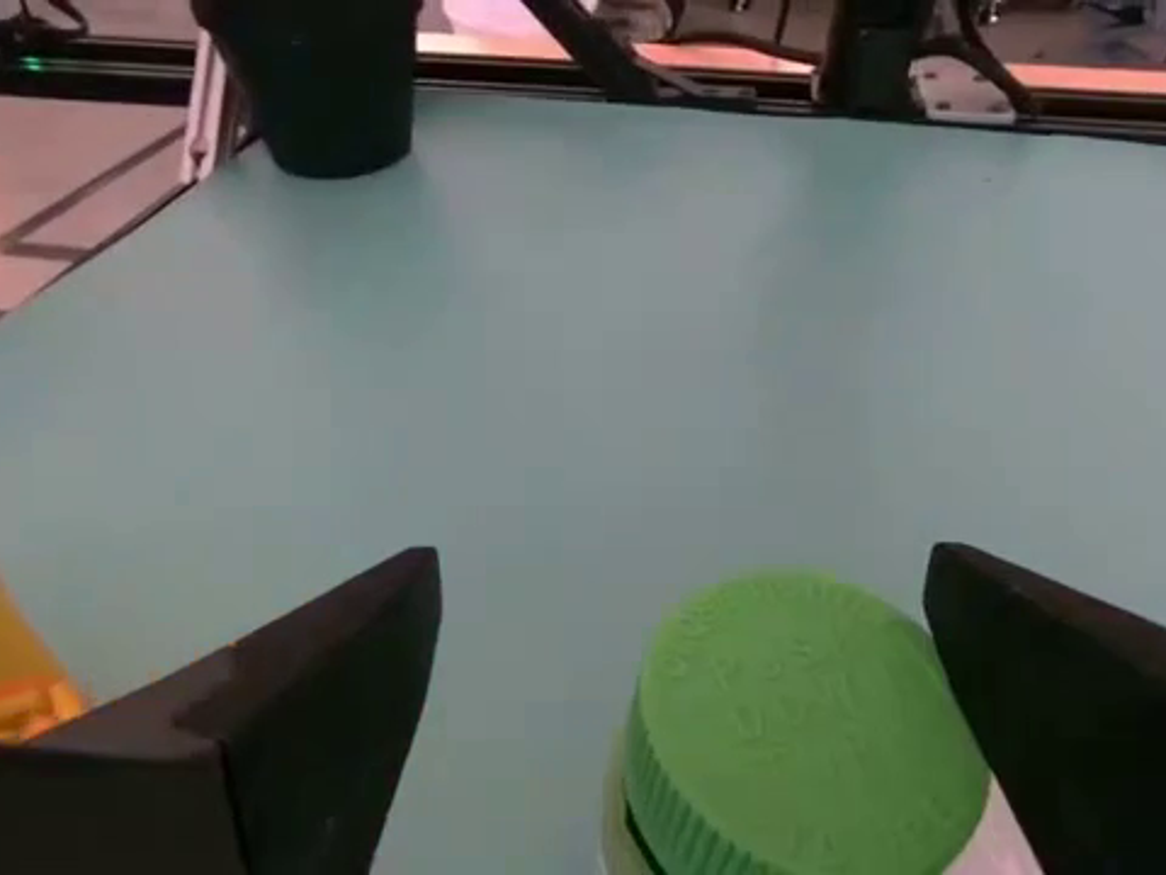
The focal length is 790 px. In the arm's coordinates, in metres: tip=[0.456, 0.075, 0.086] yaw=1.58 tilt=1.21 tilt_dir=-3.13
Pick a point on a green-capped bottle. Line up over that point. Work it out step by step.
Green-capped bottle: at (802, 725)
Spot straight below the gripper: (662, 860)
Error right in the picture ≈ 0.013 m
Error up in the picture ≈ -0.022 m, after correcting for the viewing angle (in raw pixels, the point is above the landing spot)
Picture right, in the arm's axes = (cos(yaw), sin(yaw)) = (cos(1.58), sin(1.58)) = (-0.009, 1.000)
Picture up, in the arm's axes = (-sin(yaw), cos(yaw)) = (-1.000, -0.009)
Move = error right * picture right + error up * picture up = 0.013 * (-0.009, 1.000) + (-0.022) * (-1.000, -0.009) = (0.022, 0.013) m
Target = tip + move = (0.456, 0.075) + (0.022, 0.013) = (0.478, 0.088) m
Length of the move = sqrt(0.022^2 + 0.013^2) = 0.026 m
Already lined up (within 0.02 m)? 0.026 >= 0.02, so no
